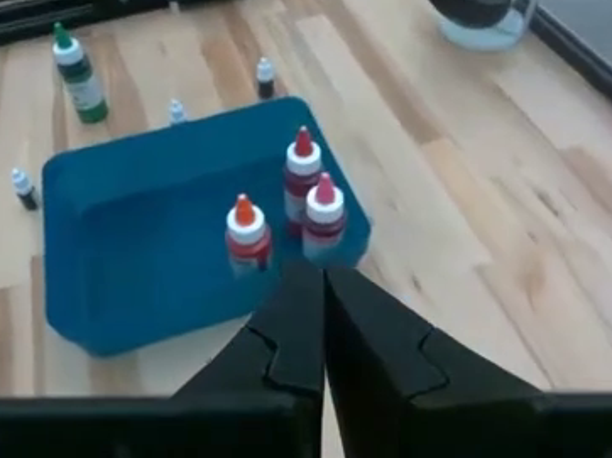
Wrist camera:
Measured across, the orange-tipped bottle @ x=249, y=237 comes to 3.3 cm.
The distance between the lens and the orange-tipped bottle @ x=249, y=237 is 40.1 cm.
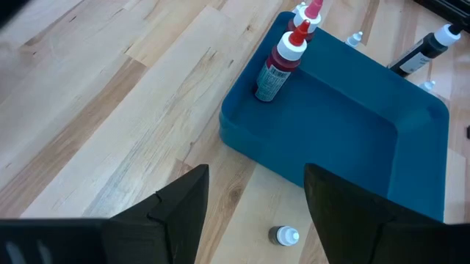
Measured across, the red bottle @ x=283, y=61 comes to 3.1 cm.
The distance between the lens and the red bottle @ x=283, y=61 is 25.1 cm.
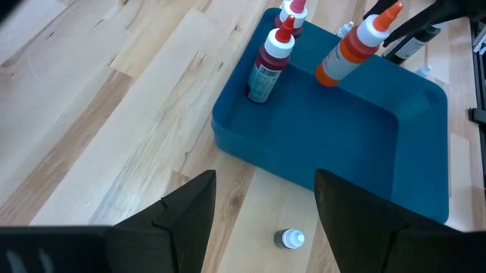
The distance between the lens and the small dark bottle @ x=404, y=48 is 37.7 cm.
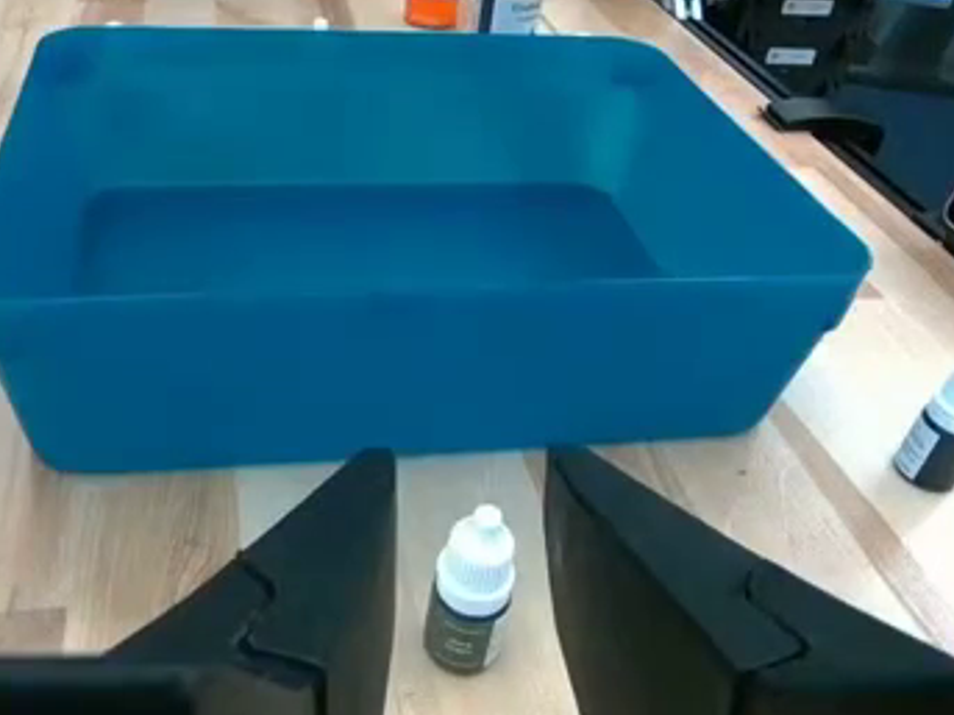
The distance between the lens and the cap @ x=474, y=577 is 20.2 cm.
